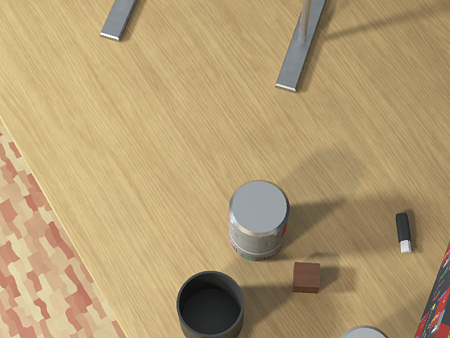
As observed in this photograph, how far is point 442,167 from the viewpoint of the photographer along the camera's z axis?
1.217m

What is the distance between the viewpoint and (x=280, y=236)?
1104 mm

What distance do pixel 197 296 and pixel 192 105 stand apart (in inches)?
10.84

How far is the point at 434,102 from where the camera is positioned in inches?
49.40

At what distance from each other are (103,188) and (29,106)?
16.5cm

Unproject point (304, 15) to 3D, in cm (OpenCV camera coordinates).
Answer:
(10.8, -20.8, 121.1)

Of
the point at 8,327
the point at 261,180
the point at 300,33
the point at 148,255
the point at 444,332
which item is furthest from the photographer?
the point at 8,327

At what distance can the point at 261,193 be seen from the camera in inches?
42.76

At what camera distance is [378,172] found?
1214mm

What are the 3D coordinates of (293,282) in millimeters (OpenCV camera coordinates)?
(88, 144, 1142)

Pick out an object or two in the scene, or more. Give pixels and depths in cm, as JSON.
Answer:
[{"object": "can", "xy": [258, 220], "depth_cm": 107.3}]

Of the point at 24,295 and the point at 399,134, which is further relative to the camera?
the point at 24,295

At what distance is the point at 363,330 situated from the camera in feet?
3.310

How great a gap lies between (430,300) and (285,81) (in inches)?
14.31

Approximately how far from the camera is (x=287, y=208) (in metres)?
1.080

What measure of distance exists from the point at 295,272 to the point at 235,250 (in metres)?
0.085

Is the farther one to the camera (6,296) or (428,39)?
(6,296)

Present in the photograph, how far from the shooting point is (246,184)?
109.1 cm
